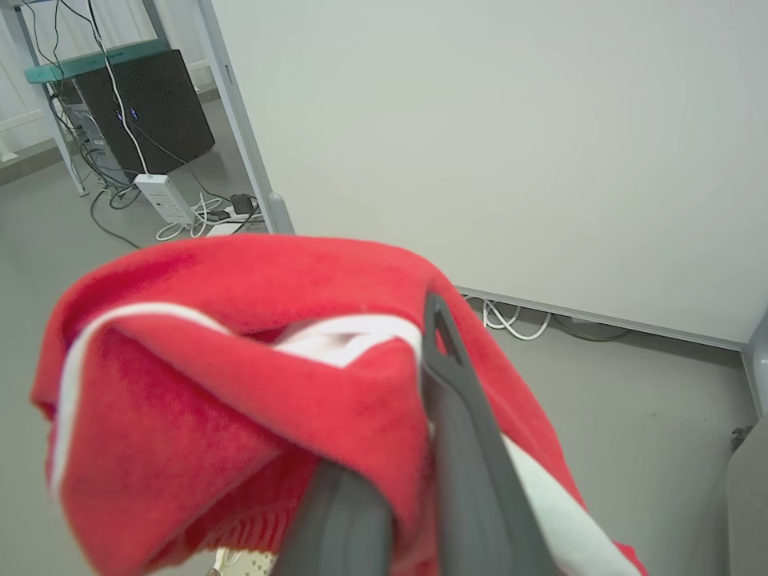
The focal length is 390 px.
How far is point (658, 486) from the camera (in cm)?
55.0
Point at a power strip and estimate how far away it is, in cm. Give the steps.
Position in the image: (156, 186)
Edge pixels: (147, 174), (187, 226)
Apparent size = sqrt((187 - 147)^2 + (226 - 174)^2) = 66 px
True size ≈ 20.3 cm
Depth = focal length * true size / apparent size = 390 * 20.3 / 66 = 120.0 cm
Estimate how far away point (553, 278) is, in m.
0.713
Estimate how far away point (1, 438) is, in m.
0.721
